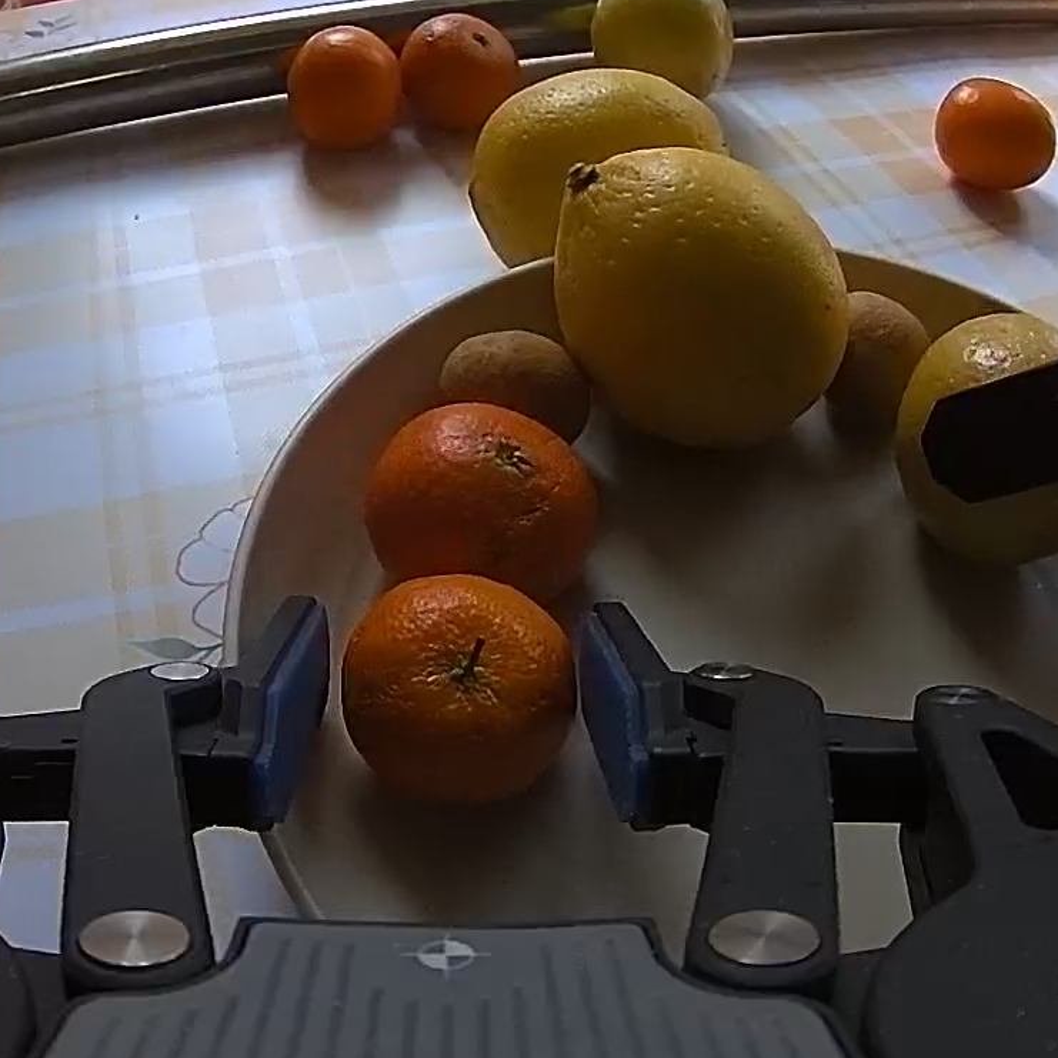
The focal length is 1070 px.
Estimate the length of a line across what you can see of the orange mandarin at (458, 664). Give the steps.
True size: about 3.4 cm
Endpoints: (458, 574), (458, 803)
Apparent size = 803 - 574 = 229 px
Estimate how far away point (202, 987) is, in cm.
5.6
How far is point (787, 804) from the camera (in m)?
0.08
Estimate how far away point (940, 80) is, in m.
0.37
